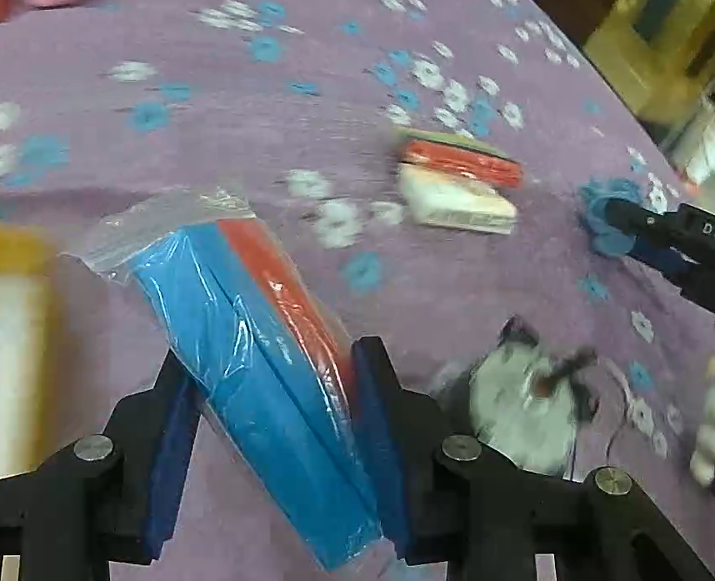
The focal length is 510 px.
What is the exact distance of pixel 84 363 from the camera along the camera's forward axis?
0.173 meters

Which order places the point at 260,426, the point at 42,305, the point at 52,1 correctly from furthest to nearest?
1. the point at 52,1
2. the point at 42,305
3. the point at 260,426

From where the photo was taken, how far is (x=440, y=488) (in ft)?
0.260

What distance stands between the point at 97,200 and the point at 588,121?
38.2 cm

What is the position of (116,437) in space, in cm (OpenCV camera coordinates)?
(-4.0, 2.7, 8.0)

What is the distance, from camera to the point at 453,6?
0.431 meters

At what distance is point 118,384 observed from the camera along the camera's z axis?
0.175m

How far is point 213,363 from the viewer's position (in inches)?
4.04

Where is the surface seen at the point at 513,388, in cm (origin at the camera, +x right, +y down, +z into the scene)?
(5.6, 3.6, 17.7)

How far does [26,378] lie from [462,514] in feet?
0.532

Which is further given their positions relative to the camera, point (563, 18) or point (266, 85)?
point (563, 18)

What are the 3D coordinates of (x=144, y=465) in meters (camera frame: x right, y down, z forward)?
(-0.033, 0.029, 0.075)

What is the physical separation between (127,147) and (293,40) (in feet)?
0.499

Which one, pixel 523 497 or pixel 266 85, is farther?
pixel 266 85

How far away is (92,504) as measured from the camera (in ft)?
0.216

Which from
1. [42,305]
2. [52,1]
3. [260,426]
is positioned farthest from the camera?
[52,1]

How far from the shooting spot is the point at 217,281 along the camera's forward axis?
107 millimetres

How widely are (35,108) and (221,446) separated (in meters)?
0.196

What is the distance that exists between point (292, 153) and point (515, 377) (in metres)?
0.160

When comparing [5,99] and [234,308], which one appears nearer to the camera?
[234,308]

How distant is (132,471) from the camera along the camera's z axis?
0.242 feet

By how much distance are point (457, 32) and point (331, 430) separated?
399 mm

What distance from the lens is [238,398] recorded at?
0.335 feet
